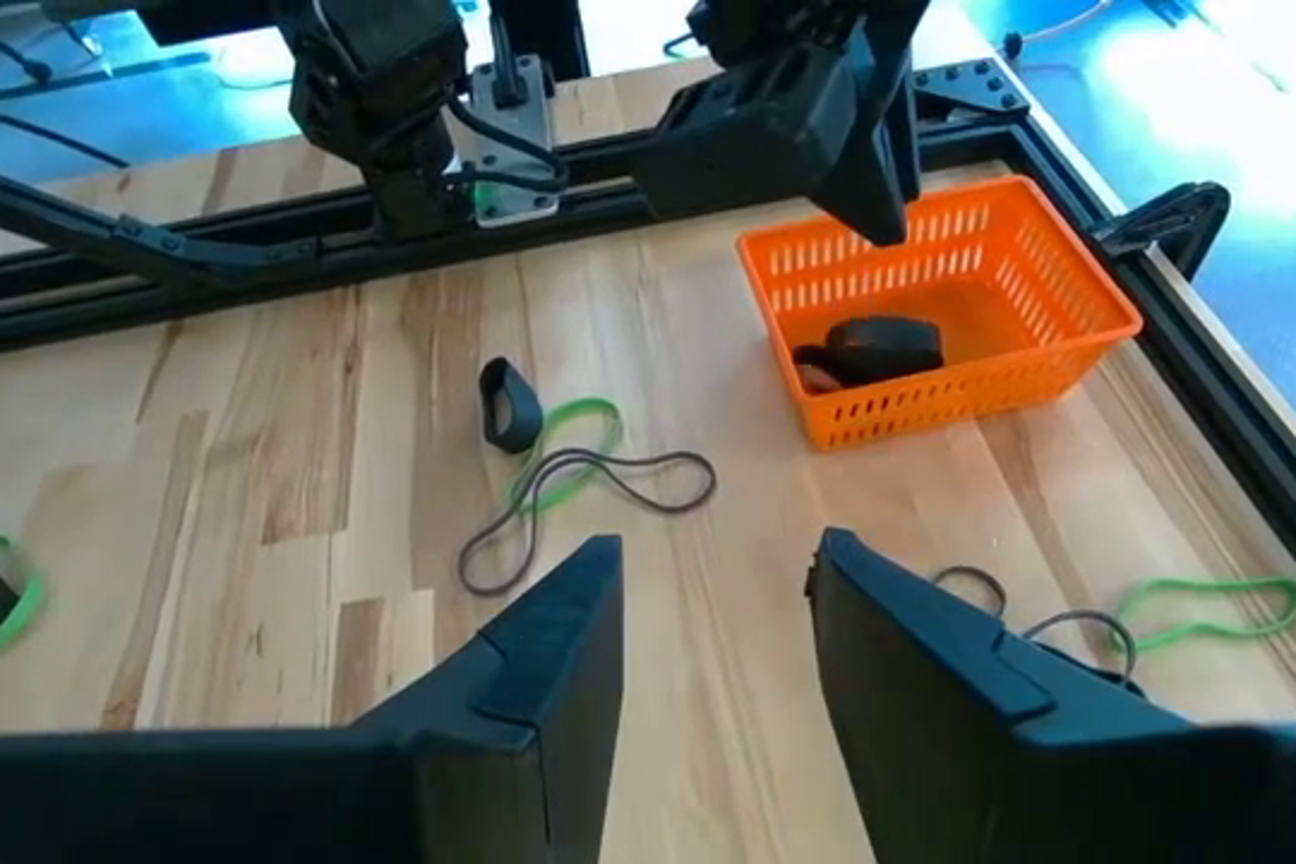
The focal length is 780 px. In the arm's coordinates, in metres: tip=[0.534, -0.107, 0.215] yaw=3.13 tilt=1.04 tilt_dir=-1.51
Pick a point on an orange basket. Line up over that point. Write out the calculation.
Orange basket: at (992, 274)
Spot straight below the gripper: (754, 861)
Gap right in the picture ~ 0.147 m
Gap up in the picture ~ 0.274 m
Picture right, in the arm's axes = (cos(yaw), sin(yaw)) = (cos(3.13), sin(3.13)) = (-1.000, 0.012)
Picture up, in the arm's axes = (-sin(yaw), cos(yaw)) = (-0.012, -1.000)
Move = gap right * picture right + gap up * picture up = 0.147 * (-1.000, 0.012) + 0.274 * (-0.012, -1.000) = (-0.150, -0.272) m
Target = tip + move = (0.534, -0.107) + (-0.150, -0.272) = (0.384, -0.379) m
Length of the move = sqrt((-0.150)**2 + (-0.272)**2) = 0.311 m
Lined up before moving (within 0.02 m)? 0.311 >= 0.02, so no
